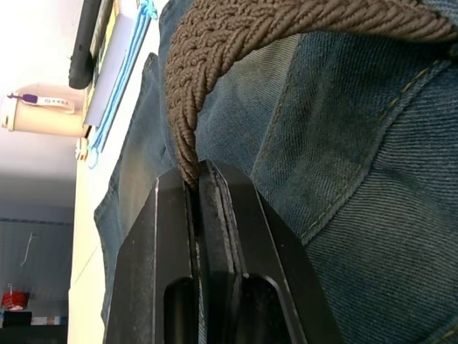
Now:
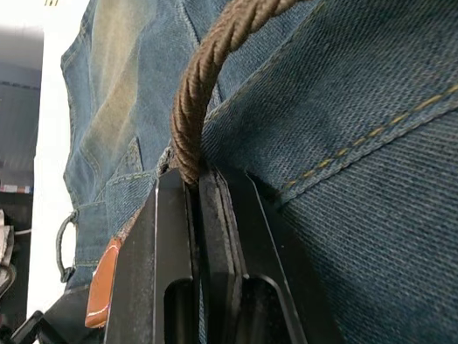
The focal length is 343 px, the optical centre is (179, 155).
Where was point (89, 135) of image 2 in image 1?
hidden
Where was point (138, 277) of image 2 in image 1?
on the gripper
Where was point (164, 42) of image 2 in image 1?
hidden
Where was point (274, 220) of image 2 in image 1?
on the gripper
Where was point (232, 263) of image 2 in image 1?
on the gripper
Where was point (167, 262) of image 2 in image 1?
on the gripper
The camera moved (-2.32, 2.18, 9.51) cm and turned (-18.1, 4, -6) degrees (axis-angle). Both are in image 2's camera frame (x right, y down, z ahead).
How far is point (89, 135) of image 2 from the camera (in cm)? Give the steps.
In image 1: hidden, so can't triangulate
Estimated depth ≈ 27.4 cm
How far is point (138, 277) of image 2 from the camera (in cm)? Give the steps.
In image 1: it moves with the camera, so can't triangulate
Estimated depth ≈ 6.1 cm
